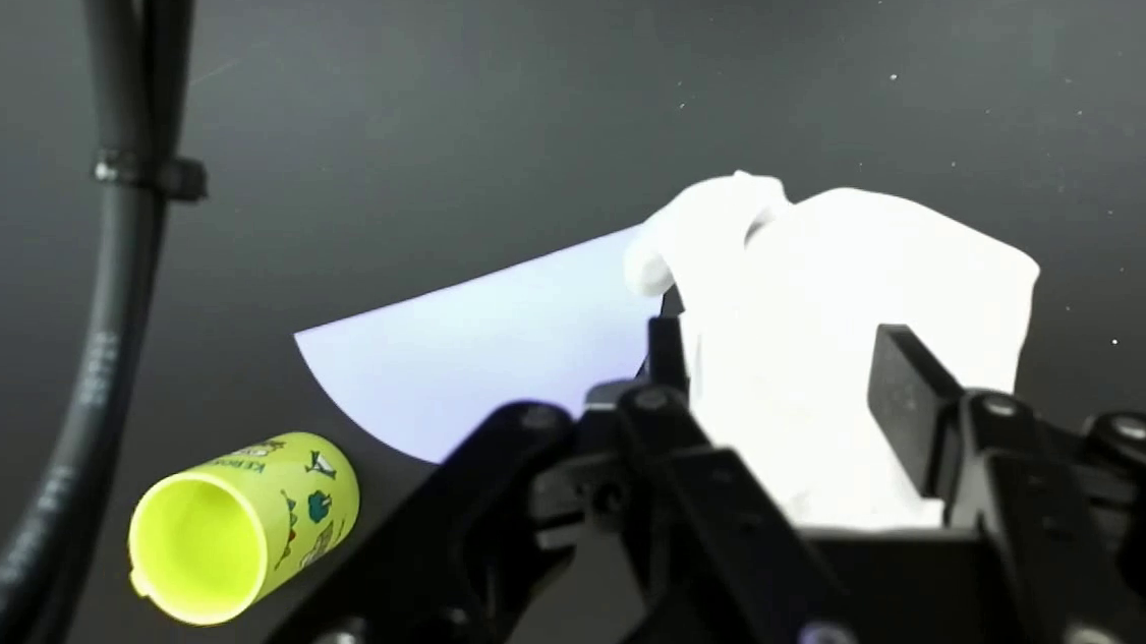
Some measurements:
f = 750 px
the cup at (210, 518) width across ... 82mm
